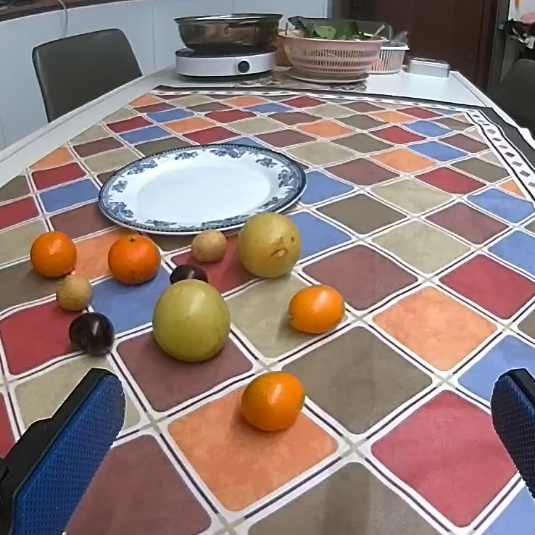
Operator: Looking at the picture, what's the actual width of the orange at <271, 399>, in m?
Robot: 0.031 meters
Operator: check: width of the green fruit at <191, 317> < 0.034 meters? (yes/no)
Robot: no
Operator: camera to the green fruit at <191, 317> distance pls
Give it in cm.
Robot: 24.5 centimeters
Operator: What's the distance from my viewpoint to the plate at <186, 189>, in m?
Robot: 0.462 meters
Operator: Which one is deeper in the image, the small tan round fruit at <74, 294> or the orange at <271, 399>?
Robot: the small tan round fruit
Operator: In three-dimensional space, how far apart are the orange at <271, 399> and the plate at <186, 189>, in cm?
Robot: 30.4 centimeters
